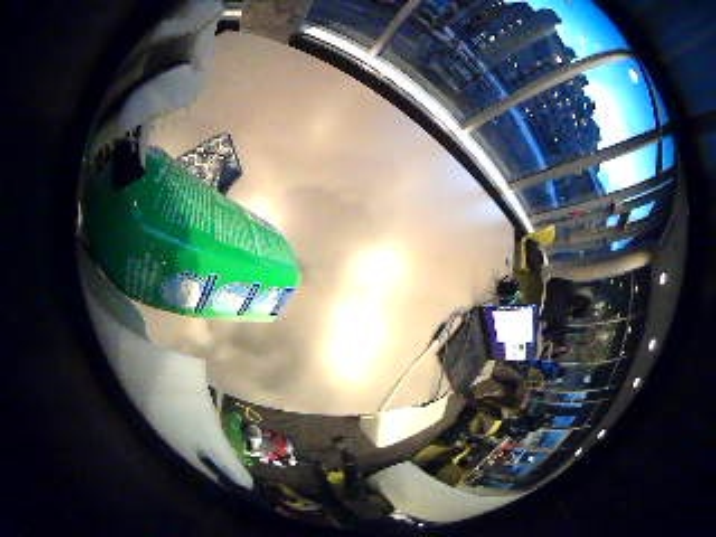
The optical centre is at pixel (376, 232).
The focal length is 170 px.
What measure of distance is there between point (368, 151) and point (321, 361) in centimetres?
52.5

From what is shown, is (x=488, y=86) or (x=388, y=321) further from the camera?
(x=488, y=86)

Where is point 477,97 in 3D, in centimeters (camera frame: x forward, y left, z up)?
(134.3, -100.3, 134.6)

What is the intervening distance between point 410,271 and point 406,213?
16.3 cm

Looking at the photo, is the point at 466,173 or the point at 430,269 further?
the point at 466,173

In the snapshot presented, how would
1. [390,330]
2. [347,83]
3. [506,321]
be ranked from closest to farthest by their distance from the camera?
1. [390,330]
2. [347,83]
3. [506,321]

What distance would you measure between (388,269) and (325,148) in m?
0.335

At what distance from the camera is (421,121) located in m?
1.471

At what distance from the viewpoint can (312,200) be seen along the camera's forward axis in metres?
0.343

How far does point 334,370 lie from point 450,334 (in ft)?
1.291

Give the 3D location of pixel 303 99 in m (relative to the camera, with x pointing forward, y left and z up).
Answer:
(0.359, 0.212, 0.337)

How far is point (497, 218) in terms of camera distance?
86.0 centimetres

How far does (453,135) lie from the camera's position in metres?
1.451

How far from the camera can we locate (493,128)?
60.74 inches

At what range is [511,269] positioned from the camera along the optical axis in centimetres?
86.6

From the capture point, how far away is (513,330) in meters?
0.472

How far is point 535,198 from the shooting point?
217.1cm

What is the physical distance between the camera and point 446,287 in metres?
0.513

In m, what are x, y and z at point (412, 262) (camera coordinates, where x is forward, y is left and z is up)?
(0.457, -0.084, -0.104)

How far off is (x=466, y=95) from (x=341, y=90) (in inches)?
66.72

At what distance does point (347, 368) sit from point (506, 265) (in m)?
0.970

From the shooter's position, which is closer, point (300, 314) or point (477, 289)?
point (300, 314)

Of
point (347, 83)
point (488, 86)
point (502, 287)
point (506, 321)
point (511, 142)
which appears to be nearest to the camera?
point (347, 83)
